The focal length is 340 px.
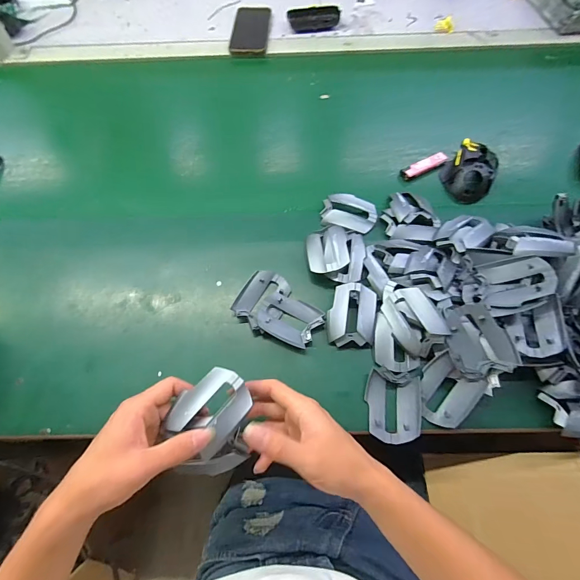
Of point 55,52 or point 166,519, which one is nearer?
point 55,52

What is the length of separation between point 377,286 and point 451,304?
8.9 centimetres

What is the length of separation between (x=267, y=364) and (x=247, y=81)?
53.9 centimetres

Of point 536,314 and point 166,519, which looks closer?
point 536,314

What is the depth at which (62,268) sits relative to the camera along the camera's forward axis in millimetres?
484

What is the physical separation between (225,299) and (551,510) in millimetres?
450

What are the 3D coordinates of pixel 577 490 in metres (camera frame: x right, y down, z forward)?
(0.318, 0.221, 0.393)

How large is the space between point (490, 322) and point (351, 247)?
184 millimetres

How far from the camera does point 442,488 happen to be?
453mm

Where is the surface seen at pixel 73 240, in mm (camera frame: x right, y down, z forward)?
(-326, -75, 508)

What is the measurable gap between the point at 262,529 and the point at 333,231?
0.389 meters

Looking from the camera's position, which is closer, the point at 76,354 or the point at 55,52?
the point at 76,354

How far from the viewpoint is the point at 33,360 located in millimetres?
428

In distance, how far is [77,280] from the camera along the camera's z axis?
0.473 m

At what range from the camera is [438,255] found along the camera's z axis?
46.0cm

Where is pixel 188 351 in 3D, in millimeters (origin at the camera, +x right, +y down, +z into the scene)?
(-129, 78, 434)

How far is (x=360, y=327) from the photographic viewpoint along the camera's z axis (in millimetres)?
422

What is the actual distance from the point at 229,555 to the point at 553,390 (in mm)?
426

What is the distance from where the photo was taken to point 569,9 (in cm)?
64.1

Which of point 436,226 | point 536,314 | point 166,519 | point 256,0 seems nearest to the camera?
point 536,314

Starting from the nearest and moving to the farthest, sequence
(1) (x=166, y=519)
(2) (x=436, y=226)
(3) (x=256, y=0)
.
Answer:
(2) (x=436, y=226)
(3) (x=256, y=0)
(1) (x=166, y=519)

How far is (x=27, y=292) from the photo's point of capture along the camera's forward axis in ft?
1.527

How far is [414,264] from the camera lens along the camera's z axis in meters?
0.435
